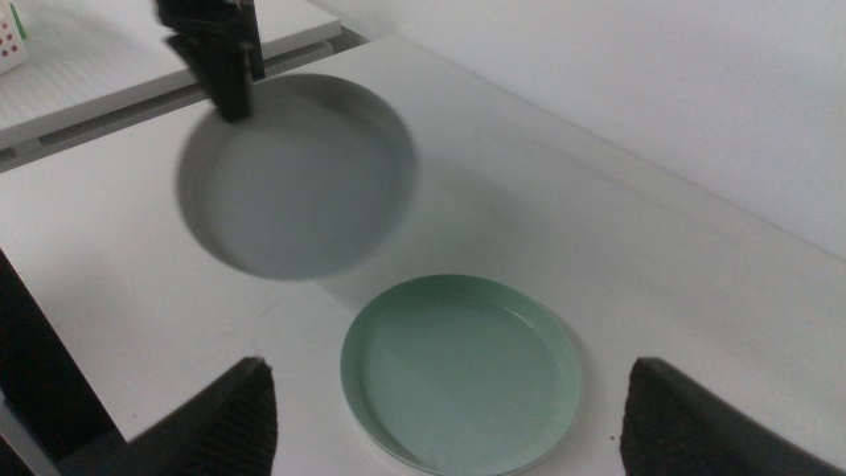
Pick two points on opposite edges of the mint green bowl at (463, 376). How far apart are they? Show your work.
Physical size ~ 17.9 cm
Edge pixels: (341, 375), (579, 375)
Size in pixels = 579 - 341 = 238 px
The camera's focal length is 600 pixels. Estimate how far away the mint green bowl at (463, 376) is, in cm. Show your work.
Distance from the camera = focal length * physical size / size in pixels = 600 * 17.9 / 238 = 45.1 cm
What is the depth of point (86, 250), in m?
0.560
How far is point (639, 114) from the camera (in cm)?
68.4
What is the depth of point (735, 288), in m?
0.544
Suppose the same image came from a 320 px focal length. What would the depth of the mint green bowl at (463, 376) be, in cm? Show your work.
Distance from the camera = focal length * physical size / size in pixels = 320 * 17.9 / 238 = 24.1 cm
